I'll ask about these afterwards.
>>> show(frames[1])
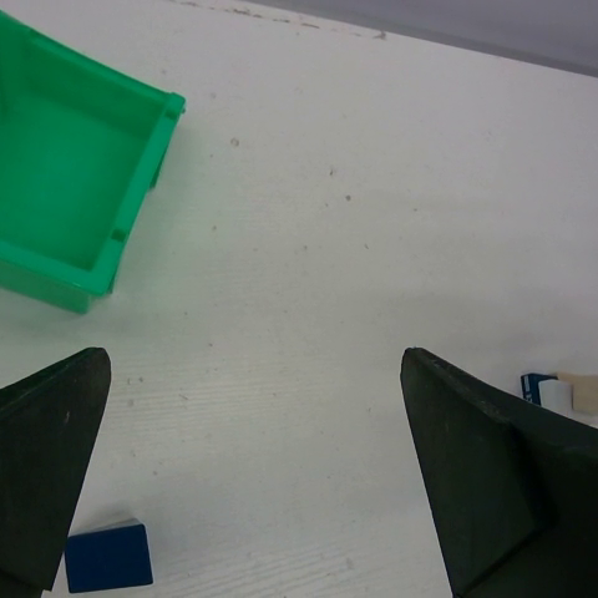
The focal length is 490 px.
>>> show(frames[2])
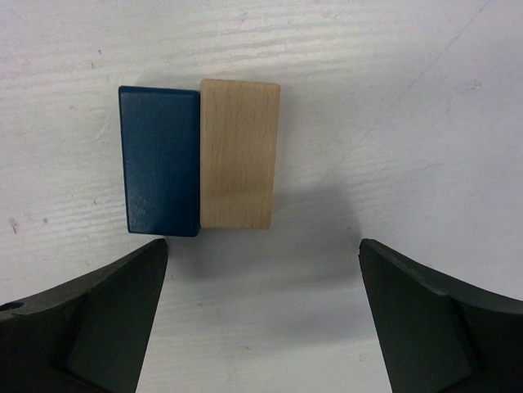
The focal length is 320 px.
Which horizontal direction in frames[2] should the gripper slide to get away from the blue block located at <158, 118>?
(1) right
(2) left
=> (1) right
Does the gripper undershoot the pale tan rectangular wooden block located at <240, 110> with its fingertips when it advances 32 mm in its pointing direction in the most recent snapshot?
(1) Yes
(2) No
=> (2) No
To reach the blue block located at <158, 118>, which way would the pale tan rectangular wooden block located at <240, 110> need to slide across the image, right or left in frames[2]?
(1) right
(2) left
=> (2) left
